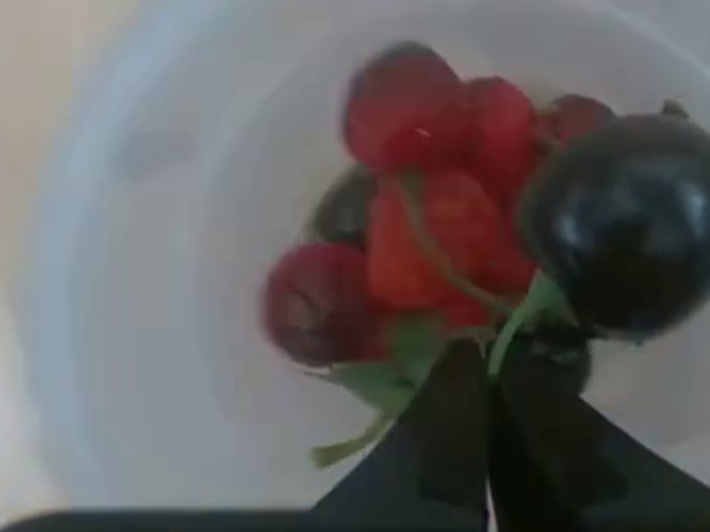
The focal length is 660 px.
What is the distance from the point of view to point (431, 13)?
14.6cm

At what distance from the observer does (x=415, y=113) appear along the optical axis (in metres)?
0.123

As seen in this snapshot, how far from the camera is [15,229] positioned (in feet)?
0.584

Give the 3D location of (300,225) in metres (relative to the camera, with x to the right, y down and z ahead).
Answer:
(-0.012, -0.010, 0.162)

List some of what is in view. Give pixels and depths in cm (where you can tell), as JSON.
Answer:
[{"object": "dark round fruit", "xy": [631, 223]}, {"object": "tupperware", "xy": [105, 290], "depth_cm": 17.6}, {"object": "red produce", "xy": [427, 208], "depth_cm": 12.3}]

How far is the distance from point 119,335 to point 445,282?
96 mm

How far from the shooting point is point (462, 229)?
0.396 feet

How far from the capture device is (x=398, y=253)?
0.124m

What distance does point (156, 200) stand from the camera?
6.63 inches

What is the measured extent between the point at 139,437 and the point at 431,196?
0.109 metres

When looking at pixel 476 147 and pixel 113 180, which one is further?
pixel 113 180

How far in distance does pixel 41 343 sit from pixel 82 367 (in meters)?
0.013

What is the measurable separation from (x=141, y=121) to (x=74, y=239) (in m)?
0.035

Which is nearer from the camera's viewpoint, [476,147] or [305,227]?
[476,147]

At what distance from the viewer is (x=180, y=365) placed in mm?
176

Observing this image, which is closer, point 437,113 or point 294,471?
point 437,113

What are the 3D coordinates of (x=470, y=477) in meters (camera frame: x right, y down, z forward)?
(0.011, 0.020, 0.063)

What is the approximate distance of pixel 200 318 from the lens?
17.2 centimetres
